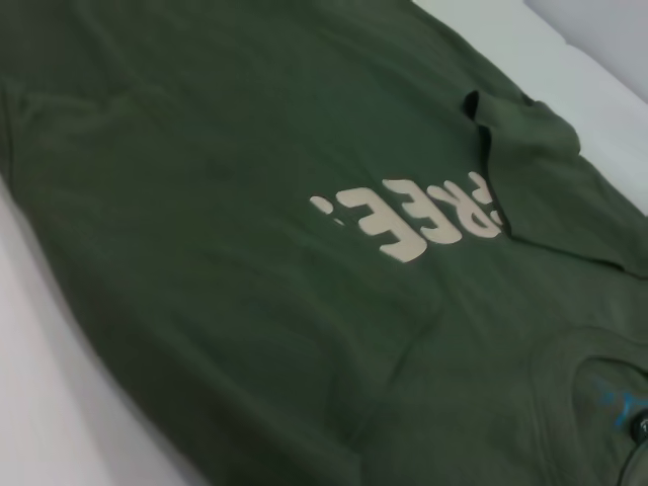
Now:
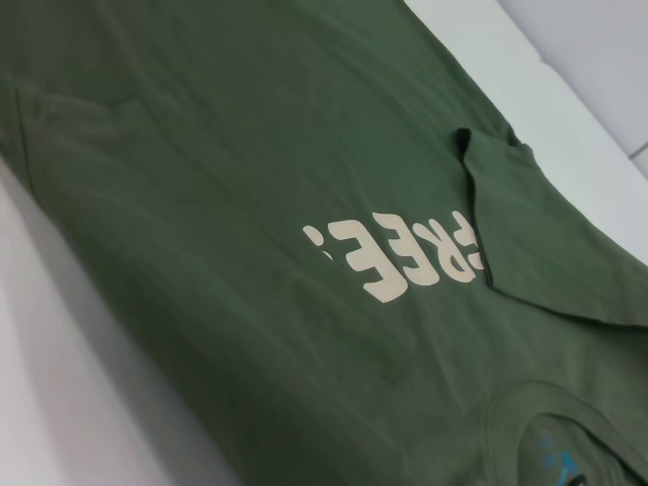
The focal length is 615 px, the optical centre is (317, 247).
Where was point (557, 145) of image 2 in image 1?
[600, 125]
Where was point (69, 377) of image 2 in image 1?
[115, 434]
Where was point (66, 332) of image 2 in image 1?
[107, 386]
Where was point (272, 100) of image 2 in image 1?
[295, 119]
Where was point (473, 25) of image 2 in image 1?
[491, 19]
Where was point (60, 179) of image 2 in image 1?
[85, 227]
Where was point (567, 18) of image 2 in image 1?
out of view
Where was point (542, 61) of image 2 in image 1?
[568, 44]
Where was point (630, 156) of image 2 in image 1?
out of view
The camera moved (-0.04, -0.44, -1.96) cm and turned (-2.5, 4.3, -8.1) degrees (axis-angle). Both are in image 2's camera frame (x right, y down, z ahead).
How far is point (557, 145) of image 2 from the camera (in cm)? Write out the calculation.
In image 1: (600, 125)
Lens distortion: small
Corrected for the turn = (600, 125) rotated by (2.5, -4.3, 8.1) degrees = (564, 138)
Shift in x = 564 - 557 = 7 px, too small to triangulate
Depth by eye ≈ 69.1 cm
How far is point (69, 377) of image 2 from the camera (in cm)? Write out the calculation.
In image 1: (115, 434)
Lens distortion: small
Corrected for the turn = (115, 434) rotated by (2.5, -4.3, 8.1) degrees = (42, 376)
Shift in x = 42 - 69 = -27 px
Pixels from centre = 42 - 317 = -275 px
Depth = (focal length · move right - pixels from centre · move ahead) / shift = (615 · (-0.04) - (-275) · (-1.96)) / (-27) = (-24.6 - 539) / (-27) = -563.6 / (-27) = 20.9 cm
